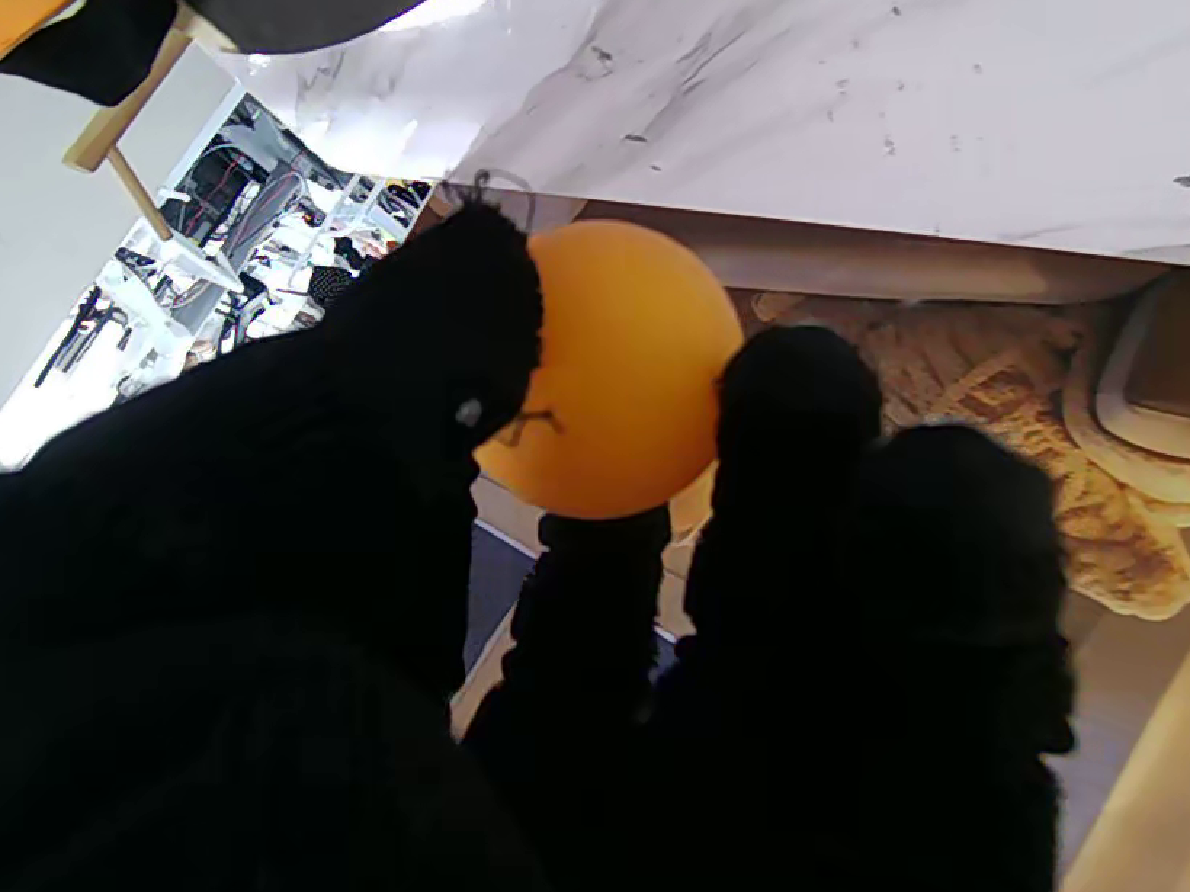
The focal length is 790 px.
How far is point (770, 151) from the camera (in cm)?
43.3
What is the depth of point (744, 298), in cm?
61.8
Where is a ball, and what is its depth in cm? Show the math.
Location: (600, 451)
Edge pixels: (580, 517), (650, 231)
Apparent span = √((650 − 580)² + (517 − 231)²) = 294 px
True span ≈ 4.4 cm
Depth = focal length × true span / apparent span = 790 × 4.4 / 294 = 11.8 cm
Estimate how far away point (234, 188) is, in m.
3.500
